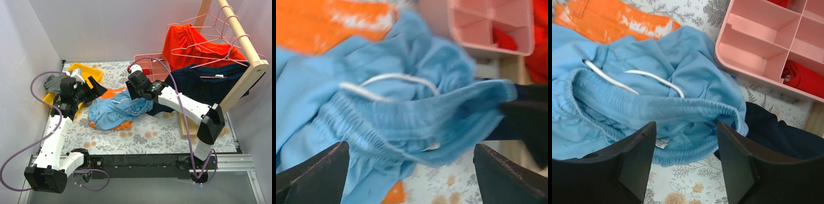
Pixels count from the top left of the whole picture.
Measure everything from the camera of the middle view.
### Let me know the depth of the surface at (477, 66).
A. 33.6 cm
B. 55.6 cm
B. 55.6 cm

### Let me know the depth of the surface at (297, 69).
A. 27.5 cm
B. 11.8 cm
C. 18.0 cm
A. 27.5 cm

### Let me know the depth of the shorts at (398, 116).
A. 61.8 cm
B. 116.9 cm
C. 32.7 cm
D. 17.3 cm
C. 32.7 cm

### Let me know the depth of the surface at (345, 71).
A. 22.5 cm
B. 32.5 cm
B. 32.5 cm

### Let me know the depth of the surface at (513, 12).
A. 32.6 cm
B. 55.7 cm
B. 55.7 cm

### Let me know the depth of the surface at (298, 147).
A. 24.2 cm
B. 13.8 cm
A. 24.2 cm

